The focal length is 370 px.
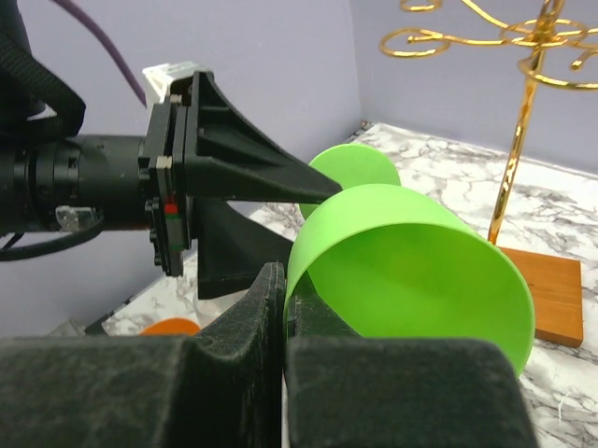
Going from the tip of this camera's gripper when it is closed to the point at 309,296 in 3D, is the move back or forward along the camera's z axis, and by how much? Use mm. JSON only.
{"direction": "back", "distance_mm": 44}

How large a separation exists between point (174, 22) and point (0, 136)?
42.1 cm

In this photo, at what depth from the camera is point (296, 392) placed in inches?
1.19

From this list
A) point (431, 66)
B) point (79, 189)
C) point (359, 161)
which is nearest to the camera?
point (79, 189)

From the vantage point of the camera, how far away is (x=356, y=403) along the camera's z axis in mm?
29

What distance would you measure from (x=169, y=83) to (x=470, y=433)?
10.38 inches

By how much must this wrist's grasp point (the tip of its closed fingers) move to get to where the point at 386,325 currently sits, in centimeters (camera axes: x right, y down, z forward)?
(4.4, 2.5, 1.5)

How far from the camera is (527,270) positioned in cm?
46.9

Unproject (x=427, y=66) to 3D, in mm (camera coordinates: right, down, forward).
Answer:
(246, -313, 711)

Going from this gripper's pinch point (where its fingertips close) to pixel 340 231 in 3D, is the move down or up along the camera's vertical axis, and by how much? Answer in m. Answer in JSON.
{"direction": "up", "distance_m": 0.018}

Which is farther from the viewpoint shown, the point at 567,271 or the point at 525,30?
the point at 567,271

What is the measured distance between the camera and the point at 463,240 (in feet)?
0.453

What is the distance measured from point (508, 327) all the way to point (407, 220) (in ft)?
0.186

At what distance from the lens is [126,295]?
2.091 ft

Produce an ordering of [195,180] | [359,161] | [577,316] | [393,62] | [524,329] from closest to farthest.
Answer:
[524,329], [195,180], [359,161], [577,316], [393,62]

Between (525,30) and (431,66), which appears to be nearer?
(525,30)

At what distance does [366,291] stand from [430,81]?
0.679 metres

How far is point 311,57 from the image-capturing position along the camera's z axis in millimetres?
725

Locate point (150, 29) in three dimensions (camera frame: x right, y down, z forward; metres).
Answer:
(-0.211, -0.276, 0.506)

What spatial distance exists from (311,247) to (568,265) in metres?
0.485

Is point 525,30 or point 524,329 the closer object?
point 524,329

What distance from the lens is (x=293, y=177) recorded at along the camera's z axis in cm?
19.0

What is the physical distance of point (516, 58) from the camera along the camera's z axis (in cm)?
58.9

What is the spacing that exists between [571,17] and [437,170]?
28.8cm

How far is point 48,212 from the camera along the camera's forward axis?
7.58 inches

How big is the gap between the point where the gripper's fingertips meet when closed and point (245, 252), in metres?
0.086

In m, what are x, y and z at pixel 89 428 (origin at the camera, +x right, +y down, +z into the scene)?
(-0.017, 0.016, 0.029)
